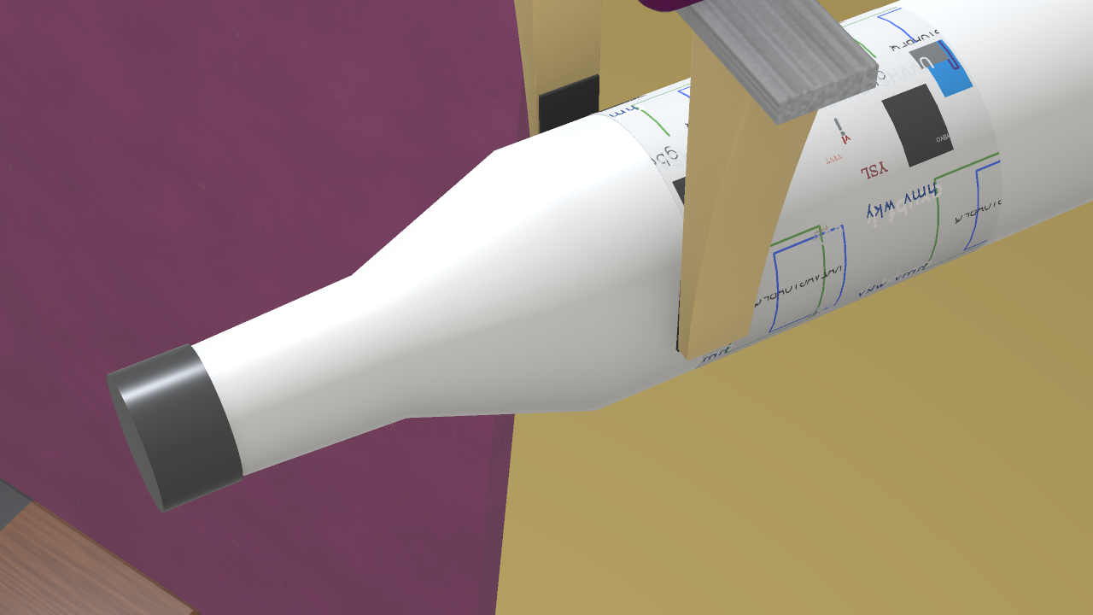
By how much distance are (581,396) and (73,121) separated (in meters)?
0.654

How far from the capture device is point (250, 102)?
2.950ft

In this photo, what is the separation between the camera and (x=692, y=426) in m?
1.654

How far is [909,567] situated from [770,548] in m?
0.113

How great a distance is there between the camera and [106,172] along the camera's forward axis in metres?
1.019

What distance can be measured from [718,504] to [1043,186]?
3.887 ft

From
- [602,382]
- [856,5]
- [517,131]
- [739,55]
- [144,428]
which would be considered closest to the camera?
[739,55]

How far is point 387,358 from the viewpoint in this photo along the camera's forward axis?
1.300ft

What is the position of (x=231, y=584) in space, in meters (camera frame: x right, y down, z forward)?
(-0.203, 0.179, 1.272)

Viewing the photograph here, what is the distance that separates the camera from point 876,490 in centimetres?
162.6

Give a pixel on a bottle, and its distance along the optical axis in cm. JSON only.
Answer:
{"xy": [602, 250], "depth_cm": 39.7}

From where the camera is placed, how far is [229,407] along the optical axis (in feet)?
1.271

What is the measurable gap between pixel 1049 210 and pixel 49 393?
0.908m

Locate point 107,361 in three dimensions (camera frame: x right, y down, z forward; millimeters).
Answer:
(-260, 32, 1165)

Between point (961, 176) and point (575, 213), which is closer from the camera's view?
point (575, 213)

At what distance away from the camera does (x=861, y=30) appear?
0.434 meters

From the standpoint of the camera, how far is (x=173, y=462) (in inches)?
15.11

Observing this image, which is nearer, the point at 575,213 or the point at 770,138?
the point at 770,138
